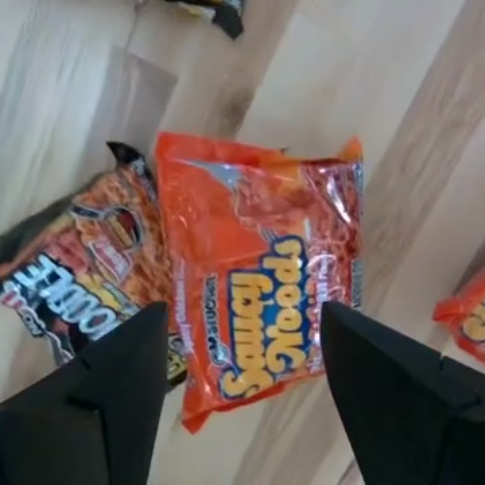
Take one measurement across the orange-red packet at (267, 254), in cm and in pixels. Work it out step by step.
True size ≈ 13.2 cm
Edges: (258, 148), (279, 391)
Size in pixels = √((279 - 258)² + (391 - 148)²) = 244 px
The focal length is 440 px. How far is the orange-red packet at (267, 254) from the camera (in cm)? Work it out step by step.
Distance from the camera = focal length × true size / size in pixels = 440 × 13.2 / 244 = 23.8 cm
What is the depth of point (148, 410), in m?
0.08
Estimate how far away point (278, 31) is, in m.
0.25
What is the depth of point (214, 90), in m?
0.25
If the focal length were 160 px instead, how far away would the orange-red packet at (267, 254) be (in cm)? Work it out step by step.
Distance from the camera = focal length × true size / size in pixels = 160 × 13.2 / 244 = 8.7 cm
